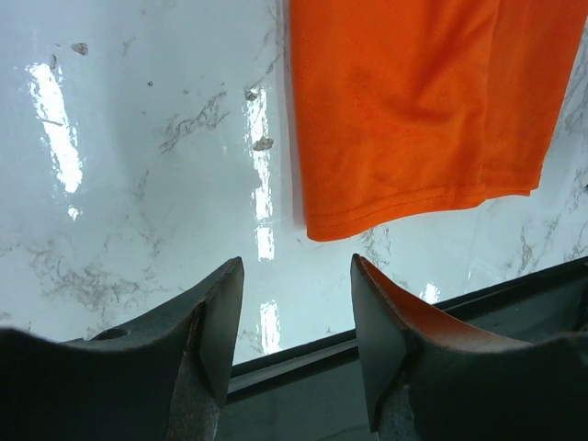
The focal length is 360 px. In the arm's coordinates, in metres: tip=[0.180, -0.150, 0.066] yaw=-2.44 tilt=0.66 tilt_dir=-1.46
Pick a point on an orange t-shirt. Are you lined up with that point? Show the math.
Orange t-shirt: pixel (427, 100)
Going straight down, the gripper lands at: (254, 223)
Gap right in the picture ≈ 0.100 m
Gap up in the picture ≈ 0.063 m
Picture right, in the arm's axes = (cos(yaw), sin(yaw)) = (cos(-2.44), sin(-2.44)) = (-0.764, -0.645)
Picture up, in the arm's axes = (-sin(yaw), cos(yaw)) = (0.645, -0.764)
Move = gap right · picture right + gap up · picture up = 0.100 · (-0.764, -0.645) + 0.063 · (0.645, -0.764) = (-0.036, -0.113) m
Target = tip + move = (0.180, -0.150) + (-0.036, -0.113) = (0.144, -0.263) m
Distance to move = √((-0.036)² + (-0.113)²) = 0.119 m
Lined up (within 0.02 m)? 0.119 ≥ 0.02, so no
